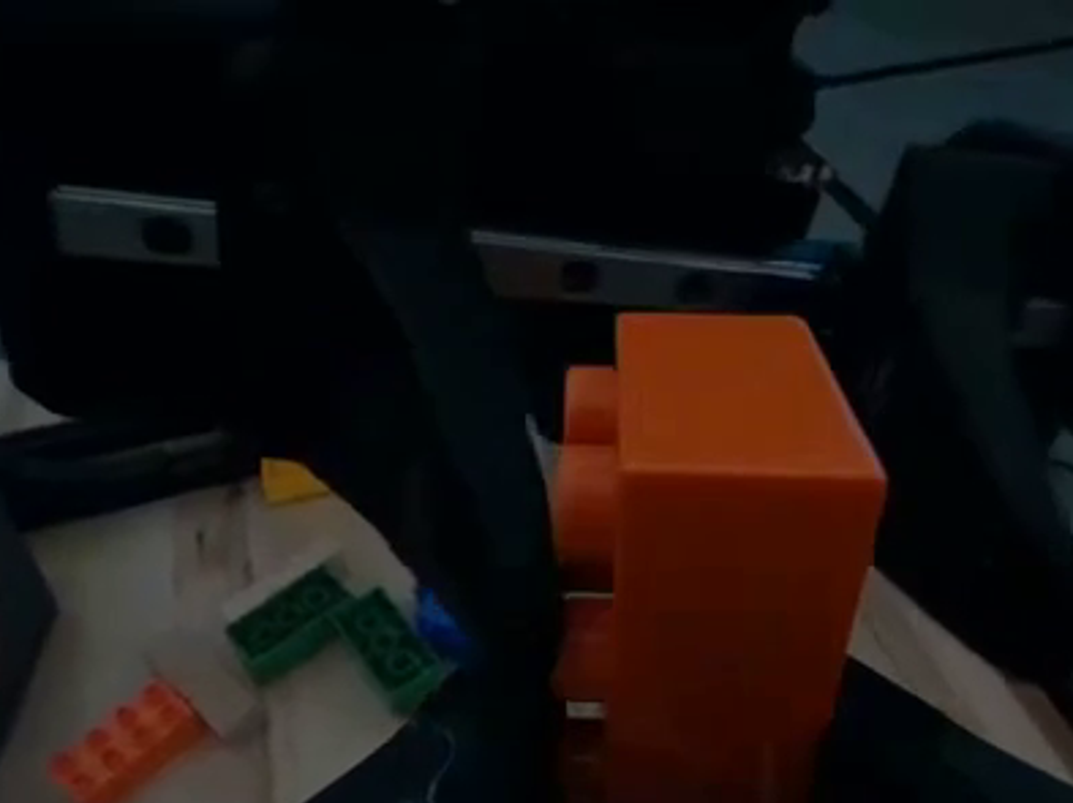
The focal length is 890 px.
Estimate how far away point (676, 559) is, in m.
0.067
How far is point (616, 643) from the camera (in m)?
0.071
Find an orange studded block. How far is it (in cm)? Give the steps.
Pixel: (153, 725)
Edges: (107, 722), (148, 776)
Span in the image = sqrt((148 - 107)^2 + (776 - 722)^2) = 68 px
Physical span: about 3.4 cm
Depth = focal length * physical span / span in the image = 890 * 3.4 / 68 = 44.5 cm
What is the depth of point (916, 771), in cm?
6.6
